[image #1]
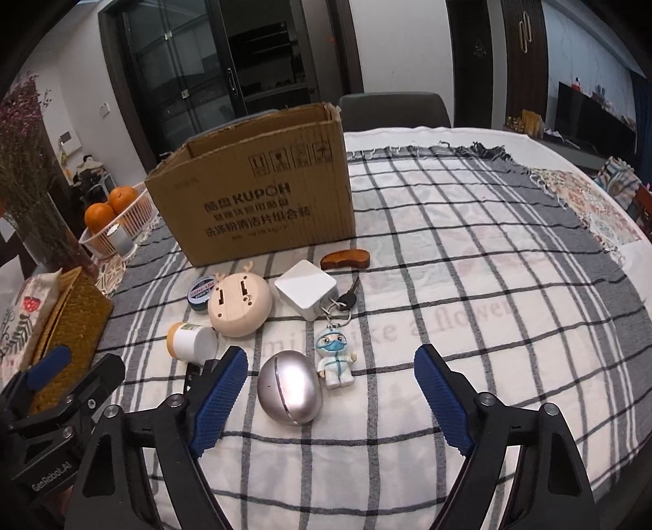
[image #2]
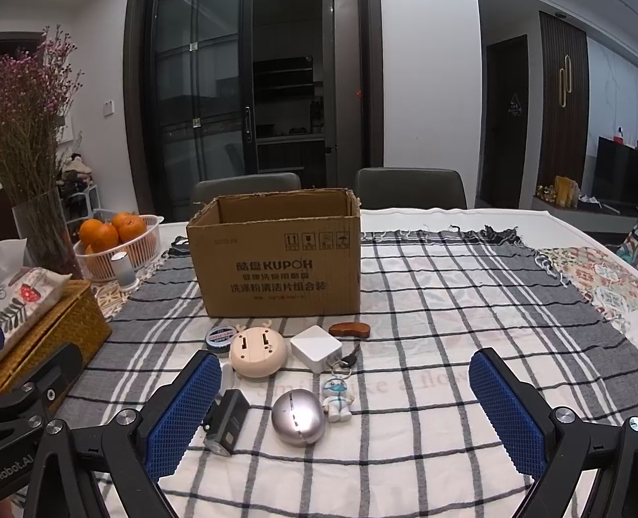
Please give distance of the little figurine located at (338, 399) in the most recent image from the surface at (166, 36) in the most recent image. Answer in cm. ~212.1 centimetres
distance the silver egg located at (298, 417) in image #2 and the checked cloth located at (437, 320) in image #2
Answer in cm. ~25.1 centimetres
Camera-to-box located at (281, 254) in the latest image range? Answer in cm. ~38.4 centimetres
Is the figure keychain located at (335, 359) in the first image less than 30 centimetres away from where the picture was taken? yes
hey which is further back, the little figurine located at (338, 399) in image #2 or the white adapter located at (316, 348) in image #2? the white adapter
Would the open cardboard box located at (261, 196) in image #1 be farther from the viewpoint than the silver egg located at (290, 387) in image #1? yes
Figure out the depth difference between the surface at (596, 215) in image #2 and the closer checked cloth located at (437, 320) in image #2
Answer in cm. ~154.6 centimetres
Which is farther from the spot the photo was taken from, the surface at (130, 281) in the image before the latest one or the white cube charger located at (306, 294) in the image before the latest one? the surface at (130, 281) in the image before the latest one
